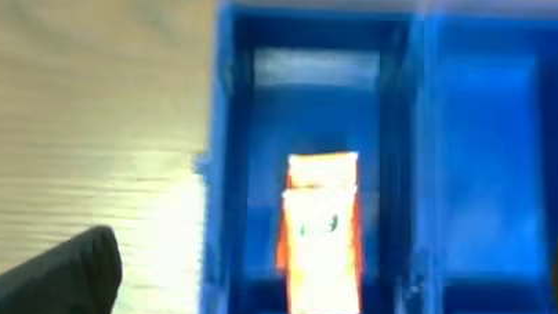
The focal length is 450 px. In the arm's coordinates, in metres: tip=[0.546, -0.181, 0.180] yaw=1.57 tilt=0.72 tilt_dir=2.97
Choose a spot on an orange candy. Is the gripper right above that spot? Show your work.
Orange candy: at (323, 238)
Going straight down, the gripper lands at: (302, 226)
Offset right in the picture ≈ 0.011 m
Offset up in the picture ≈ -0.005 m
Picture right, in the arm's axes = (cos(yaw), sin(yaw)) = (cos(1.57), sin(1.57)) = (0.001, 1.000)
Picture up, in the arm's axes = (-sin(yaw), cos(yaw)) = (-1.000, 0.001)
Move = offset right · picture right + offset up · picture up = 0.011 · (0.001, 1.000) + (-0.005) · (-1.000, 0.001) = (0.005, 0.011) m
Goal = tip + move = (0.546, -0.181) + (0.005, 0.011) = (0.551, -0.170) m
Length of the move = √(0.005² + 0.011²) = 0.012 m
Lined up (within 0.02 m)? 0.012 < 0.02, so yes
